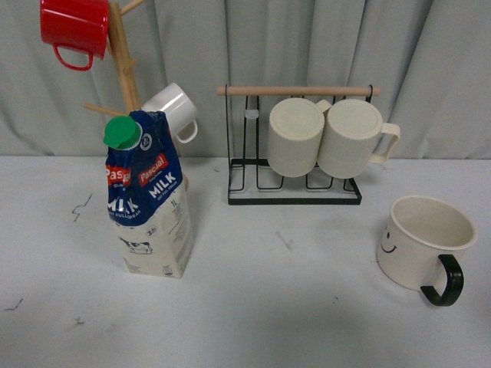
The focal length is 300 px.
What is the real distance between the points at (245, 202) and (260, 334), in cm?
24.0
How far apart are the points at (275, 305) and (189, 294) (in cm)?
10.9
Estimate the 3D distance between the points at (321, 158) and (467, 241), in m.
0.21
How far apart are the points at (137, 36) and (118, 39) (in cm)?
7.6
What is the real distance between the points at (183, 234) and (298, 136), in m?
0.20
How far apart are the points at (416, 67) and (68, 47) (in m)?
0.51
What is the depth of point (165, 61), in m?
0.49
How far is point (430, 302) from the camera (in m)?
0.35
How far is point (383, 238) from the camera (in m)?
0.40
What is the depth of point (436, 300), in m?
0.34
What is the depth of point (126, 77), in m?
0.42
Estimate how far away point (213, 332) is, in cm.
34.7
